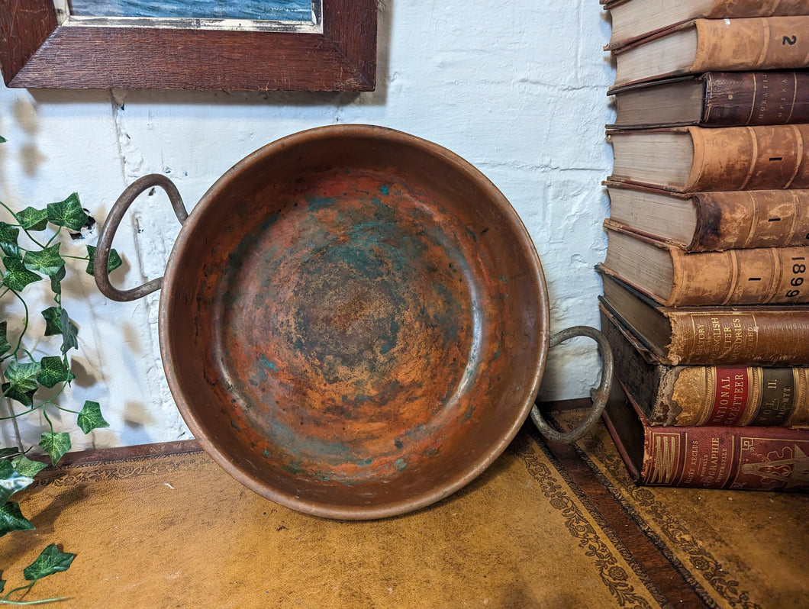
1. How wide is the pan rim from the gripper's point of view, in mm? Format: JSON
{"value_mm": 282}
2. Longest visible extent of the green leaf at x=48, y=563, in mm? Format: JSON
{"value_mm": 38}
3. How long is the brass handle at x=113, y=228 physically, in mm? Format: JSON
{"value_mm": 93}
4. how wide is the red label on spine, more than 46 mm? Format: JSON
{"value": false}
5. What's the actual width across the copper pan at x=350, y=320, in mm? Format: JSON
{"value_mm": 419}
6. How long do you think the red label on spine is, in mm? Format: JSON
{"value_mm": 45}
